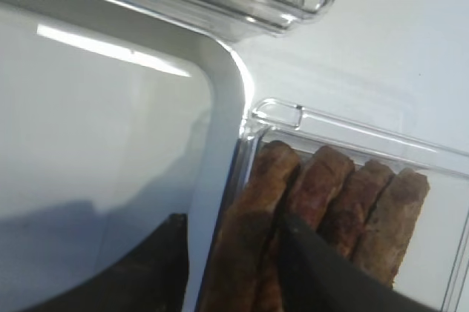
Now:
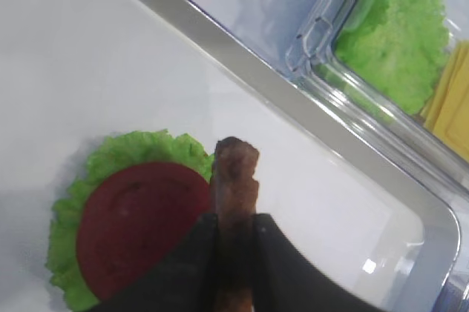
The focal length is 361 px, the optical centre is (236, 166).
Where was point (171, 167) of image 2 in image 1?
out of view
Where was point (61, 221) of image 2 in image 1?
out of view
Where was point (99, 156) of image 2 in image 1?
out of view
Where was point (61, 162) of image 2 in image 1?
out of view
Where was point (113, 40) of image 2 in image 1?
out of view
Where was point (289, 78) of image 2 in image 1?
out of view
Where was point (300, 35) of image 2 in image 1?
out of view
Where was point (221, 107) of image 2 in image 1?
out of view
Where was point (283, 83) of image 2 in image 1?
out of view
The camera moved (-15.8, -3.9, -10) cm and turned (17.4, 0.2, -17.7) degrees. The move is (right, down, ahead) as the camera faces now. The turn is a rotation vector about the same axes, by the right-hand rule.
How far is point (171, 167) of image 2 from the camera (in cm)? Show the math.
Match in image 1: out of view, so can't triangulate
Depth by eye ≈ 20.2 cm
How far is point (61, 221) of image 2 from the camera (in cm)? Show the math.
Match in image 1: out of view, so can't triangulate
Depth by eye ≈ 18.4 cm
